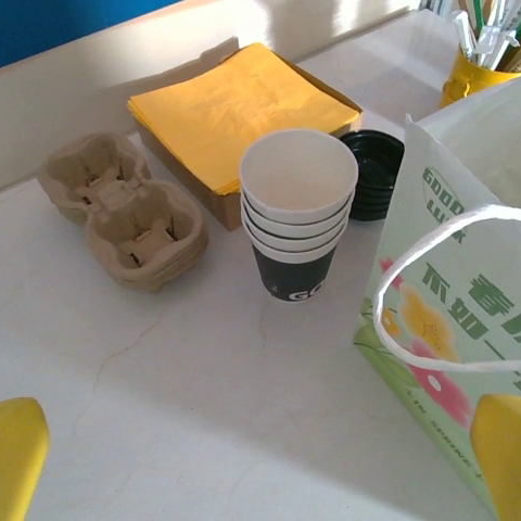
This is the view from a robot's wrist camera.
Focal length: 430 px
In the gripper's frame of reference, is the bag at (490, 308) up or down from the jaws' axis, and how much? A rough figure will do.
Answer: The gripper's vertical error to the bag at (490, 308), expressed in its own frame, is 3 cm down.
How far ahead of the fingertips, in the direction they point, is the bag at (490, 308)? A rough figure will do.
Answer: Only counting the approach direction, the bag is forward of the fingertip plane by 10 cm.
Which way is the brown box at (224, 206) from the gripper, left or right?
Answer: For alignment with the brown box at (224, 206), the direction of travel is left.
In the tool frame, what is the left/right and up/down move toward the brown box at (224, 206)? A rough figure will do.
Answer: The in-plane displacement from the gripper axis to the brown box at (224, 206) amounts to 3 cm left and 7 cm down.
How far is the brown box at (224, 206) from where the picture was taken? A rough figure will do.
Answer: The photo places the brown box at (224, 206) at a depth of 45 cm.
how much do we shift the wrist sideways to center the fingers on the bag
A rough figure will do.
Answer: Seen from the wrist camera, the bag is offset from the fingertips by 11 cm right.
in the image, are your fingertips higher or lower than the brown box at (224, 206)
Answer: The fingertips are lower in the image.
